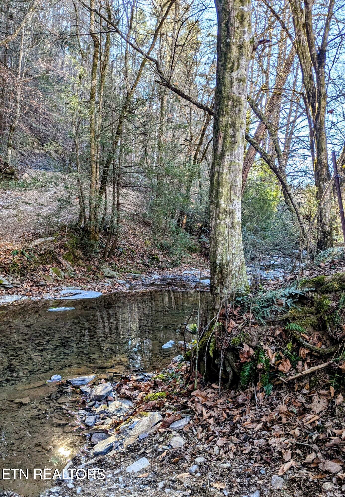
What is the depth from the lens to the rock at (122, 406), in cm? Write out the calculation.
Edges: (109, 410), (132, 403)
Actual size across the line of sight ≈ 31.7 cm
Size in the image = √((132 − 109)² + (410 − 403)²) = 24 px
Focal length ≈ 290 px
Depth = focal length × actual size / size in the image = 290 × 31.7 / 24 = 383.0 cm
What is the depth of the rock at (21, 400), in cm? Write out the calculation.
Edges: (13, 402), (30, 400)
Actual size across the line of sight ≈ 23.0 cm
Size in the image = √((30 − 13)² + (402 − 400)²) = 17 px
Depth = focal length × actual size / size in the image = 290 × 23.0 / 17 = 392.4 cm
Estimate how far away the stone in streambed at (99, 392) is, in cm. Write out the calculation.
Edges: (89, 395), (112, 388)
Actual size across the line of sight ≈ 33.5 cm
Size in the image = √((112 − 89)² + (395 − 388)²) = 24 px
Depth = focal length × actual size / size in the image = 290 × 33.5 / 24 = 404.8 cm
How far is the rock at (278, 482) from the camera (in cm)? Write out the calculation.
Edges: (276, 474), (276, 489)
Actual size across the line of sight ≈ 9.8 cm
Size in the image = 489 − 474 = 15 px
Depth = focal length × actual size / size in the image = 290 × 9.8 / 15 = 189.5 cm
